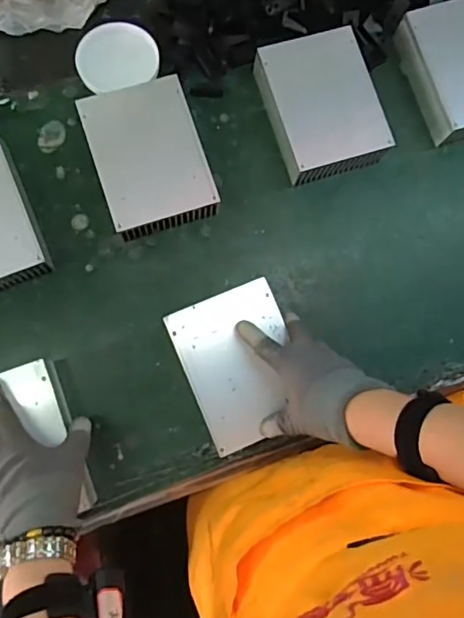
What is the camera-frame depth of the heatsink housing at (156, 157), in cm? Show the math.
Edge pixels: (128, 88), (172, 227)
Actual size across the view ≈ 16.8 cm
Size in the image = √((172 - 128)² + (227 - 88)²) = 146 px
Focal length ≈ 540 px
Distance from the camera = focal length × actual size / size in the image = 540 × 16.8 / 146 = 62.1 cm
